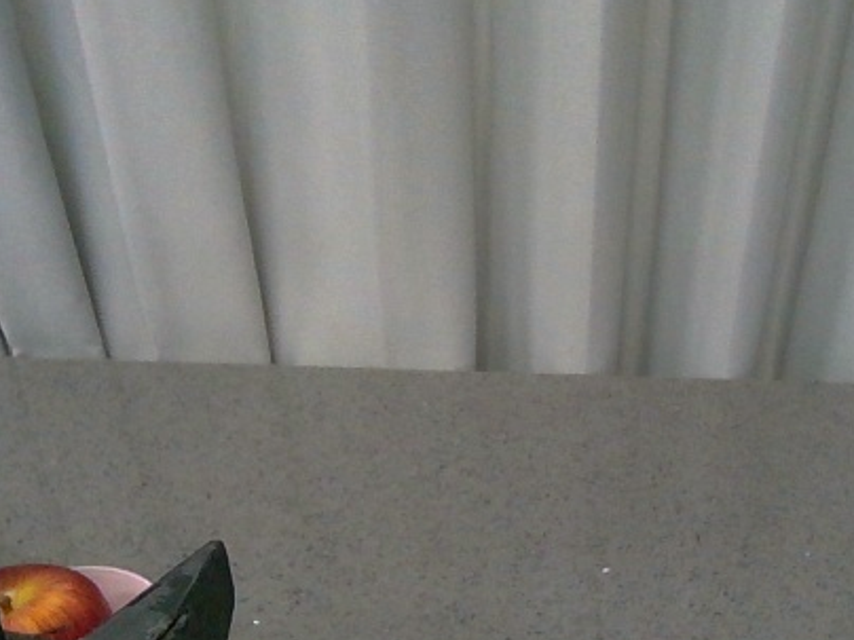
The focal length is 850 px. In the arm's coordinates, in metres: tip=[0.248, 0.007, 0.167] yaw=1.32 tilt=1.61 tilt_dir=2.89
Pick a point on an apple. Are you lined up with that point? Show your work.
Apple: at (51, 600)
Going straight down, the gripper lands: below the image
Error right in the image ≈ -0.209 m
Error up in the image ≈ 0.204 m
Image right, in the arm's axes = (cos(yaw), sin(yaw)) = (cos(1.32), sin(1.32)) = (0.248, 0.969)
Image up, in the arm's axes = (-sin(yaw), cos(yaw)) = (-0.969, 0.248)
Move = error right × image right + error up × image up = -0.209 × (0.248, 0.969) + 0.204 × (-0.969, 0.248) = (-0.250, -0.152) m
New position = tip + move = (0.248, 0.007) + (-0.250, -0.152) = (-0.002, -0.145) m
Distance to move = √((-0.250)² + (-0.152)²) = 0.293 m
Lined up (within 0.02 m)? 0.293 ≥ 0.02, so no
